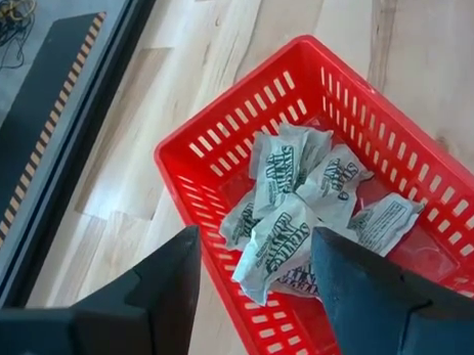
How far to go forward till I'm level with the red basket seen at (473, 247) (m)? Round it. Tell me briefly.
0.03 m.
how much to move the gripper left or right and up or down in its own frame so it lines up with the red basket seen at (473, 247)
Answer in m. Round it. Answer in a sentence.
It's 0.10 m to the right and 0.02 m down.
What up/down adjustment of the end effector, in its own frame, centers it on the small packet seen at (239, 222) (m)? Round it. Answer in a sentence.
The gripper should go 0.03 m down.
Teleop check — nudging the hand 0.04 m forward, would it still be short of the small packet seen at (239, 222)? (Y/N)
Y
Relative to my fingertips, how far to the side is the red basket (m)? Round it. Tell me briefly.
Best guess: 0.10 m to the right.
